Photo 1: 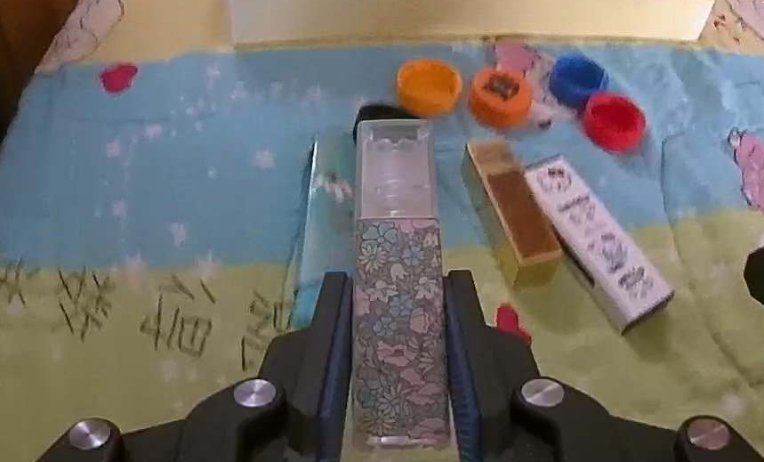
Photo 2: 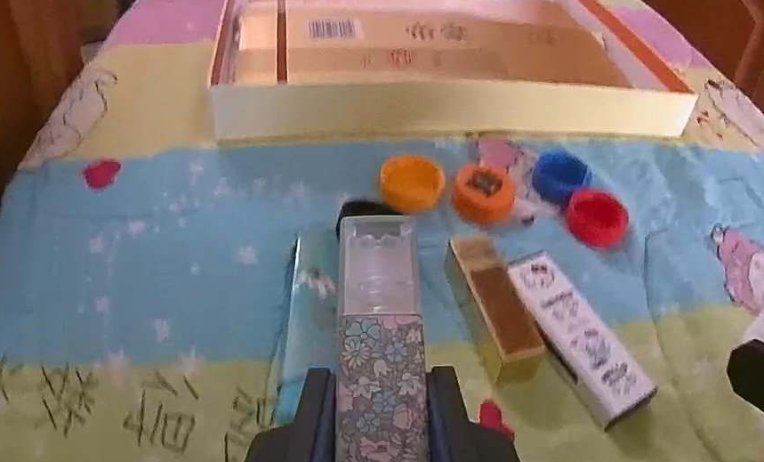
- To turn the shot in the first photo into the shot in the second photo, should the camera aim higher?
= yes
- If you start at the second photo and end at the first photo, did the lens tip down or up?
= down
